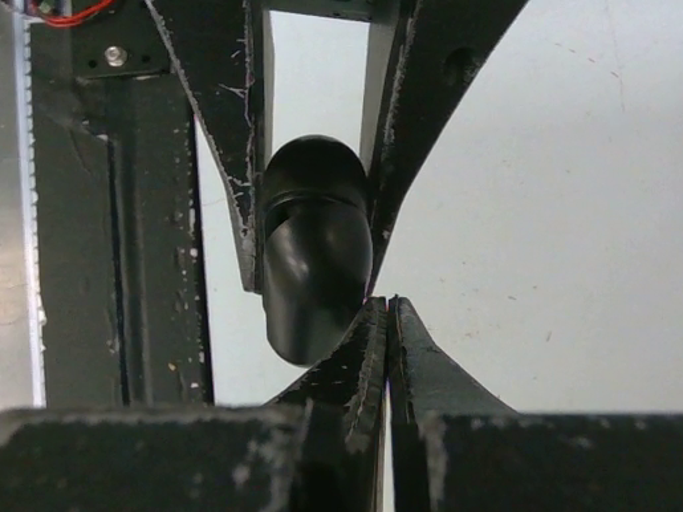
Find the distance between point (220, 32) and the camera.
10 centimeters
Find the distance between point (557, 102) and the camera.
39 centimeters
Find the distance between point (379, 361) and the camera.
10 centimeters
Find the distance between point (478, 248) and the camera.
40 centimeters
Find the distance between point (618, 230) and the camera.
39 centimeters
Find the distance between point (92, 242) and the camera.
43 centimeters
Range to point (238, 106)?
12 centimeters
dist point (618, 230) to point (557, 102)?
10 centimeters
